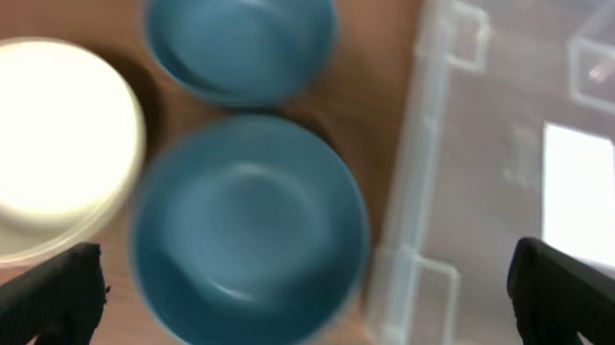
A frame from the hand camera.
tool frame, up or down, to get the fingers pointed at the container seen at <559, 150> It's down.
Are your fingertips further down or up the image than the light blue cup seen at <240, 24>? The fingertips are further down in the image.
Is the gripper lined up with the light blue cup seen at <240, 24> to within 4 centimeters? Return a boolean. False
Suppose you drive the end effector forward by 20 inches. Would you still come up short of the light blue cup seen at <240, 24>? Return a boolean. False
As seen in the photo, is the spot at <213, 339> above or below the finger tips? In the photo, the spot at <213, 339> is below the finger tips.
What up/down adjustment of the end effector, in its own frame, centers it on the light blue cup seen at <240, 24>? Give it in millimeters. It's 40 millimeters down in the gripper's frame.
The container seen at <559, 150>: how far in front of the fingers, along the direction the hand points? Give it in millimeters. 288 millimeters forward.
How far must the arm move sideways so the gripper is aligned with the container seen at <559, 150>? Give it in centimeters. Best guess: 25.8 centimeters right.
